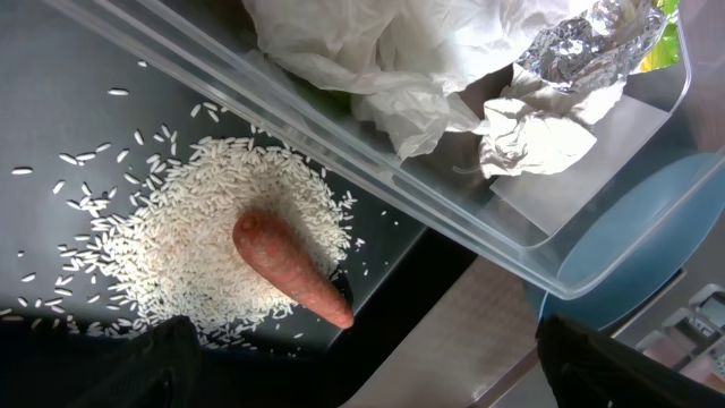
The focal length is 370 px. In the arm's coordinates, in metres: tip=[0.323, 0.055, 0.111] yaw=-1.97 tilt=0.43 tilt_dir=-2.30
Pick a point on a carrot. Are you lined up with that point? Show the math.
Carrot: pixel (288, 266)
Spot straight below the gripper: (270, 149)
Gap right in the picture ≈ -0.004 m
Gap up in the picture ≈ -0.053 m
Picture right, in the arm's axes = (cos(yaw), sin(yaw)) = (cos(-1.97), sin(-1.97)) = (-0.389, -0.921)
Picture up, in the arm's axes = (-sin(yaw), cos(yaw)) = (0.921, -0.389)
Move = gap right × picture right + gap up × picture up = -0.004 × (-0.389, -0.921) + (-0.053) × (0.921, -0.389) = (-0.047, 0.024) m
Target = tip + move = (0.323, 0.055) + (-0.047, 0.024) = (0.276, 0.079) m
Distance to move = √((-0.047)² + 0.024²) = 0.053 m
Lined up (within 0.02 m)? 0.053 ≥ 0.02, so no
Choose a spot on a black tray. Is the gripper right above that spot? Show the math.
Black tray: pixel (68, 113)
Spot straight below the gripper: (270, 149)
Gap right in the picture ≈ -0.077 m
Gap up in the picture ≈ 0.029 m
Picture right, in the arm's axes = (cos(yaw), sin(yaw)) = (cos(-1.97), sin(-1.97)) = (-0.389, -0.921)
Picture up, in the arm's axes = (-sin(yaw), cos(yaw)) = (0.921, -0.389)
Move = gap right × picture right + gap up × picture up = -0.077 × (-0.389, -0.921) + 0.029 × (0.921, -0.389) = (0.057, 0.060) m
Target = tip + move = (0.323, 0.055) + (0.057, 0.060) = (0.380, 0.115) m
Distance to move = √(0.057² + 0.060²) = 0.083 m
Lined up (within 0.02 m)? 0.083 ≥ 0.02, so no
